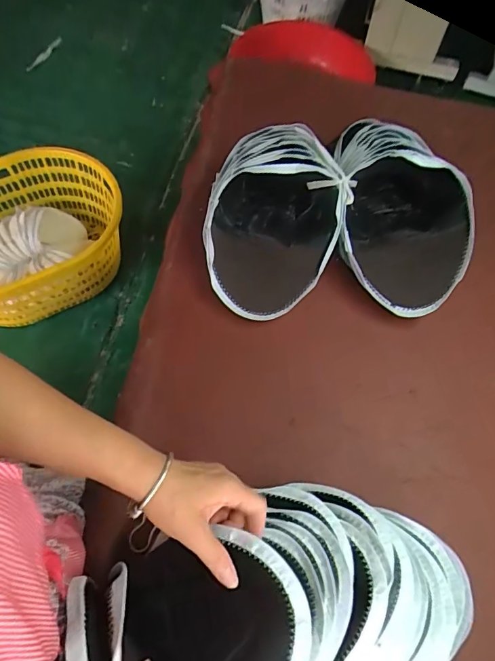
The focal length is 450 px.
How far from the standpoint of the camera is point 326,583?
43.6 centimetres

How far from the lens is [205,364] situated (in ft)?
2.060

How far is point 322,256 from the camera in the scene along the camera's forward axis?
2.266ft

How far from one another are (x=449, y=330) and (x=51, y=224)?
1.309 meters

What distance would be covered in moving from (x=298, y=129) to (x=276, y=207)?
11.7 cm

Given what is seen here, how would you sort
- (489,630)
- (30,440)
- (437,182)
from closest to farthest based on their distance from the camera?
(30,440) → (489,630) → (437,182)

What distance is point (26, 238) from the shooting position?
141.4 cm

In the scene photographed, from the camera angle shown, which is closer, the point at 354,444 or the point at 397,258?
the point at 354,444

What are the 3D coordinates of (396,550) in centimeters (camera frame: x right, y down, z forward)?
(15.6, 23.1, 47.4)

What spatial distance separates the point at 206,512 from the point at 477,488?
1.443 ft

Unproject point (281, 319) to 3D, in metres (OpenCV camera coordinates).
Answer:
(0.051, -0.016, 0.680)

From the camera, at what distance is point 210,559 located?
0.404 metres

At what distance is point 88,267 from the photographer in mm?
1276

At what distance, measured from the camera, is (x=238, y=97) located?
88.4cm

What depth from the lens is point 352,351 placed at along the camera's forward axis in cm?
66.0

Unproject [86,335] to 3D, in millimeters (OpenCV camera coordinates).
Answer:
(-501, 16, 1406)

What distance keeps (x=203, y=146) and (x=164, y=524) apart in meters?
0.651

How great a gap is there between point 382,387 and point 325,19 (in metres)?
1.395

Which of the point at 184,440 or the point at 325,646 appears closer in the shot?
the point at 325,646

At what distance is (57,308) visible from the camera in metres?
1.359

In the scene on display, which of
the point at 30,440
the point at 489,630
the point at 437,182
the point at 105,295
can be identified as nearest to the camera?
the point at 30,440

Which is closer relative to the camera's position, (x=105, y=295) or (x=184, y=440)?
(x=184, y=440)

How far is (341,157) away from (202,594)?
24.96 inches
